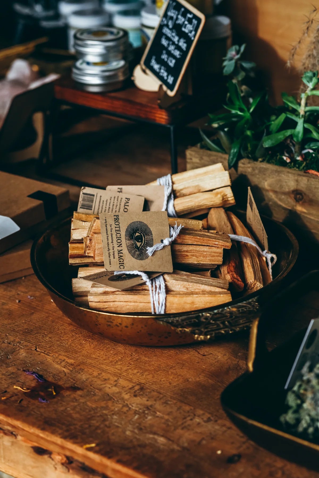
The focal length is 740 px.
How much distance separates the camera from the kraft paper tag at column 118, row 279? No need to be exact.
512 mm
Distance from camera to the metal tin lid at column 100, row 72: does it exceed 1600 mm?
No
What is the direct line distance between pixel column 257, row 174 and the metal tin lid at column 100, row 72? No need to be exact.
220 mm
How much greater is the camera distance to pixel column 133, row 106 than to the brass bowl at column 149, row 323? No need to be exact.
240 mm
Estimate depth: the palo santo stick at column 144, row 302. No need to be exact.
509 mm
I need to know which of pixel column 216, row 293 and pixel column 275, row 184 is farther from the camera.
Pixel column 275, row 184
camera to pixel column 257, row 174 distance pls
No need to be exact.
623 mm
how far is it the brass bowl at column 149, row 323 to pixel column 133, row 106
No need to be exact.
304 mm
